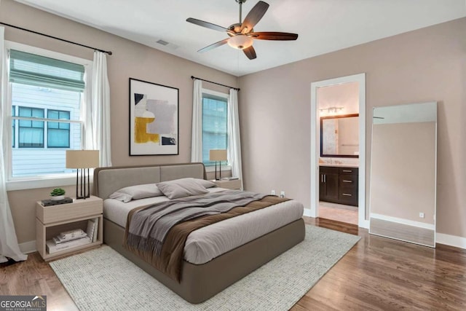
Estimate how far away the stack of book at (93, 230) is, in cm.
322.7
